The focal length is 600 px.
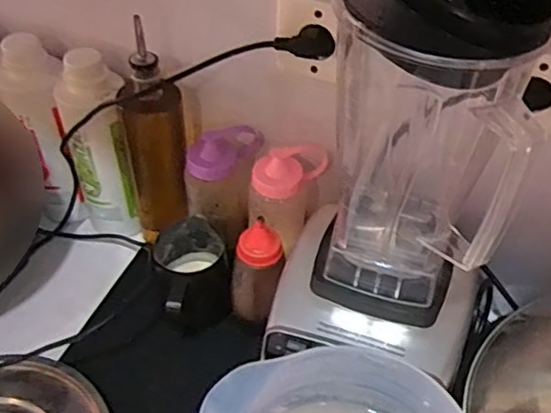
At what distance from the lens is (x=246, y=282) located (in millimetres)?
665

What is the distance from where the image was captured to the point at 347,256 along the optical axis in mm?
538

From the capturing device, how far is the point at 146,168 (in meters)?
0.772

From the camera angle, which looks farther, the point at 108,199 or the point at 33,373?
the point at 108,199

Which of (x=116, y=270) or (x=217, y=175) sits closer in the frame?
(x=217, y=175)

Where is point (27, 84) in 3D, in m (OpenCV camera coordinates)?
(-0.286, -0.142, 0.730)

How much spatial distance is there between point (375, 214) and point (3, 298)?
0.506m

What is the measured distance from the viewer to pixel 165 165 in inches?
30.48

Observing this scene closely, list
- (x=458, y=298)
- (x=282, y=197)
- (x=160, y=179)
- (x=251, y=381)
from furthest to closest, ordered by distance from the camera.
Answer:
1. (x=160, y=179)
2. (x=282, y=197)
3. (x=458, y=298)
4. (x=251, y=381)

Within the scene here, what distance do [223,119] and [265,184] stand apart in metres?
0.122

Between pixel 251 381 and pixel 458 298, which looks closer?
pixel 251 381

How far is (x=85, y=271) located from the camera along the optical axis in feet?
2.609

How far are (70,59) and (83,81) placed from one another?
0.027 m

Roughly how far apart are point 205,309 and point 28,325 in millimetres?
216

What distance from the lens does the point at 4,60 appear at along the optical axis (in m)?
0.713

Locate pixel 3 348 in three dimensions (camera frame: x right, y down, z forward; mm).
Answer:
(-320, 169, 739)

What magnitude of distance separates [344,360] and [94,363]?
38.5 cm

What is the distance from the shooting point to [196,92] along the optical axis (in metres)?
0.715

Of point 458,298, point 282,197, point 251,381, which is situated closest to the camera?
point 251,381

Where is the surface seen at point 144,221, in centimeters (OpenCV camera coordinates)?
(-17.3, 2.1, 82.2)

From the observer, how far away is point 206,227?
0.737 meters

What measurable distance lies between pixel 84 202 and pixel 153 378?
0.833 feet

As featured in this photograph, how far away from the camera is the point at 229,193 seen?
731 mm
